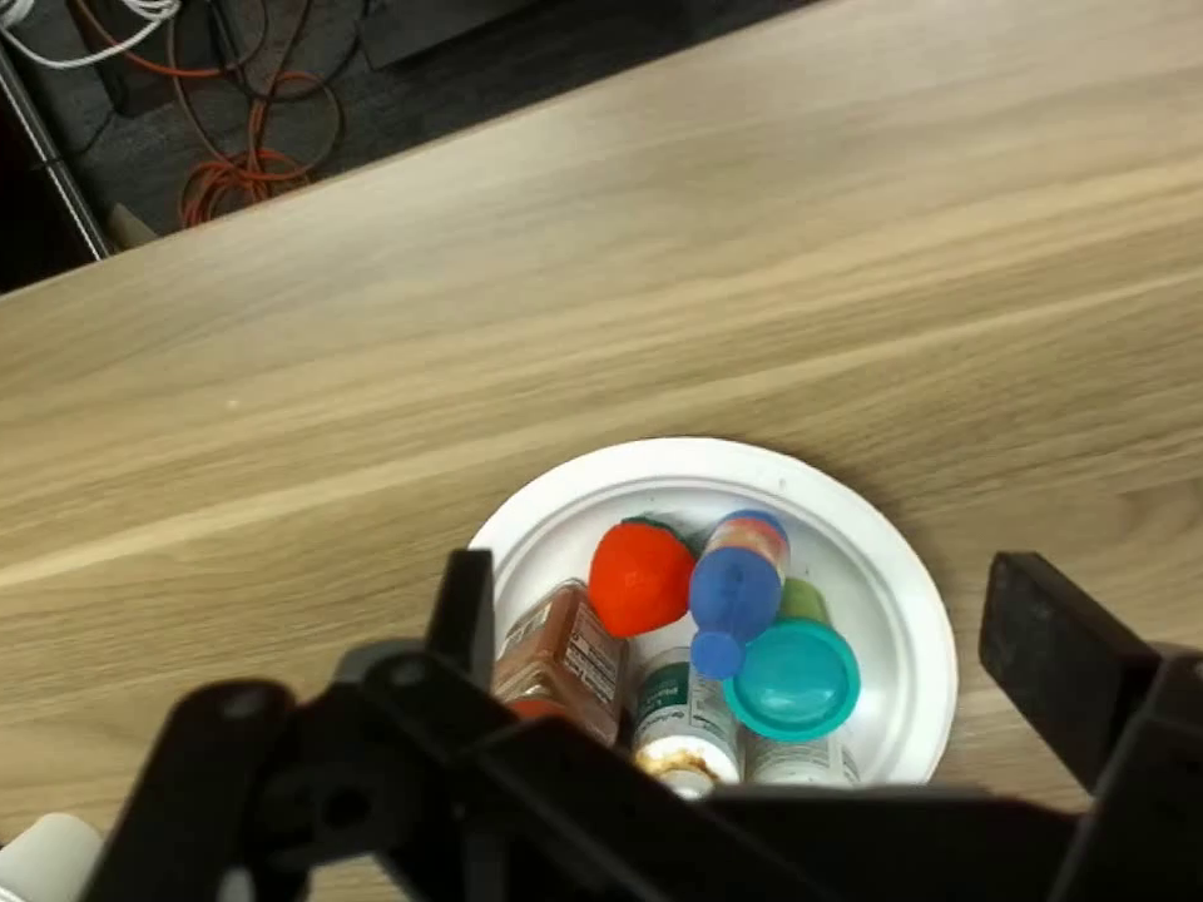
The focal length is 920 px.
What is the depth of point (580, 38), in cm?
137.5
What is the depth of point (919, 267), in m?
0.348
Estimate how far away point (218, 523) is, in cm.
43.1
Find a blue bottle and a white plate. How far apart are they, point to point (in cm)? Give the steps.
Blue bottle: at (734, 590), depth ≈ 30.8 cm
White plate: at (684, 480), depth ≈ 37.1 cm
Difference across the image ≈ 3.7 cm
Depth difference = 37.1 - 30.8 = 6.3 cm
Distance = √(difference across the image² + depth difference²) = √(3.7² + 6.3²) = 7.3 cm
